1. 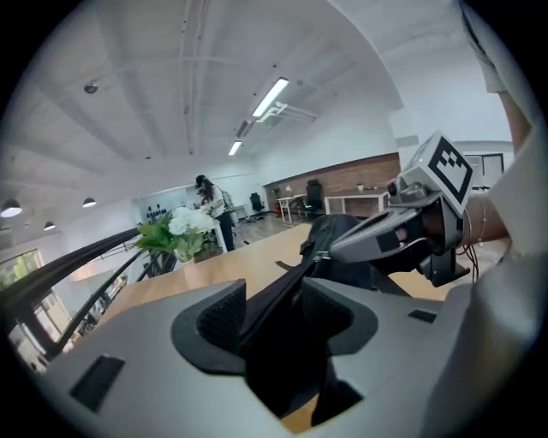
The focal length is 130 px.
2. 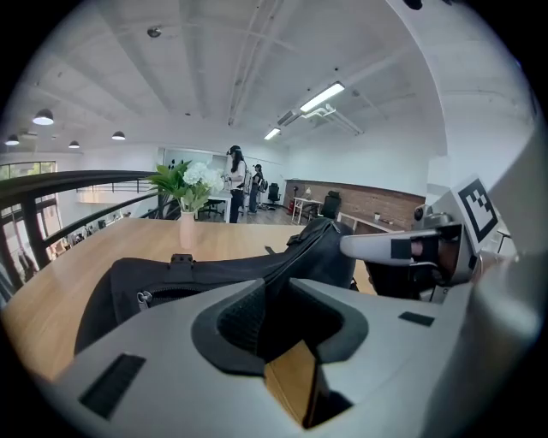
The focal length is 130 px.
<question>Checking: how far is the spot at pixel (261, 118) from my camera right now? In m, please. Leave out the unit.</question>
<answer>3.92</answer>
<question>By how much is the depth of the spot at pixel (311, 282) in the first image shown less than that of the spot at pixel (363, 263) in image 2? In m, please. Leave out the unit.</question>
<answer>0.37</answer>
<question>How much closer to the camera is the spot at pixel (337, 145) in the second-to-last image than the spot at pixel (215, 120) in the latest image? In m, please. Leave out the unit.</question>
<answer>1.67</answer>
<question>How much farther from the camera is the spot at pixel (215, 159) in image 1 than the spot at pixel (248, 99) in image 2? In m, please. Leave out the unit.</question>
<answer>2.07</answer>
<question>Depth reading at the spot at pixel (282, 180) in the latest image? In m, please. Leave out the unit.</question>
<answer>5.78</answer>
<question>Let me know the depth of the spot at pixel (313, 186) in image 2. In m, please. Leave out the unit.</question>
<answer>4.13</answer>
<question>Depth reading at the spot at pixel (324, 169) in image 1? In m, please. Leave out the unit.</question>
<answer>3.14</answer>
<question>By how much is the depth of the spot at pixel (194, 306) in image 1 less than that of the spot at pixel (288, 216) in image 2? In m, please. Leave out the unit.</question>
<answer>4.42</answer>
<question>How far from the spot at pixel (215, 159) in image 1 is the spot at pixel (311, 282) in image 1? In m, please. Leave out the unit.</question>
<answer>6.09</answer>
